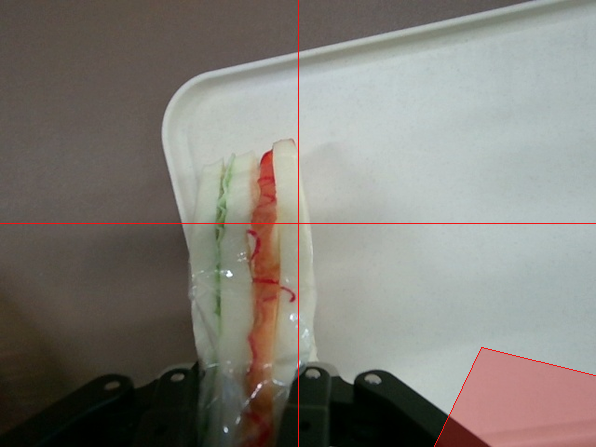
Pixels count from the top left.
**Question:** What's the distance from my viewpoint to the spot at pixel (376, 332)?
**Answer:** around 21.9cm

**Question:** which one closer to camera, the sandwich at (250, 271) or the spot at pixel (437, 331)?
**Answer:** the sandwich at (250, 271)

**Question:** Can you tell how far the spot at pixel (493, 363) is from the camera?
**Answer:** around 21.8cm

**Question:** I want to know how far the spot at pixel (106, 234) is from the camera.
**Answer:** around 22.0cm

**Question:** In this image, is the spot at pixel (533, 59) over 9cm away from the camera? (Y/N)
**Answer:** Y

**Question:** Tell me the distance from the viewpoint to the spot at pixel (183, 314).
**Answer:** around 22.6cm

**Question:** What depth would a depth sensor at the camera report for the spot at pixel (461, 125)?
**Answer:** around 19.7cm

